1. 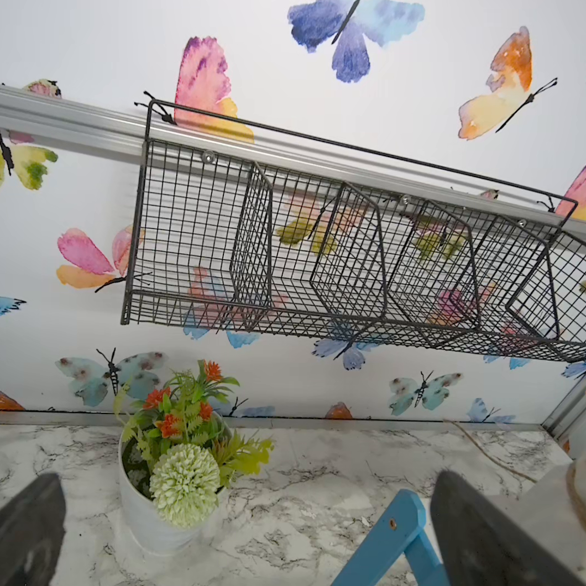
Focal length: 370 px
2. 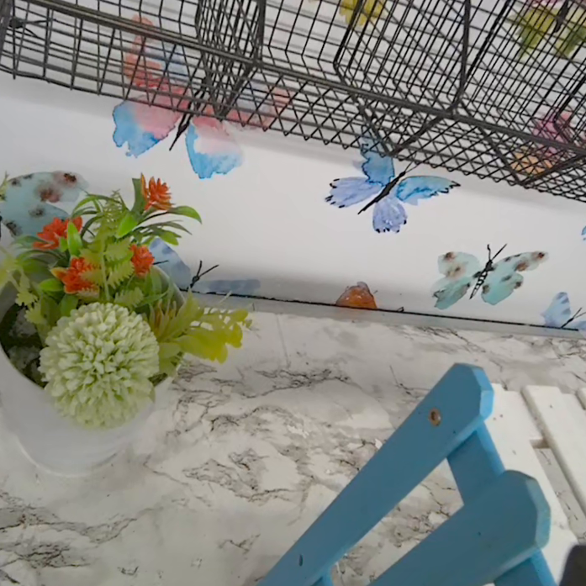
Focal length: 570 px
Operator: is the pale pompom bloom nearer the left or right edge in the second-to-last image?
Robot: Left
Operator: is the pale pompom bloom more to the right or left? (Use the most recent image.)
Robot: Left
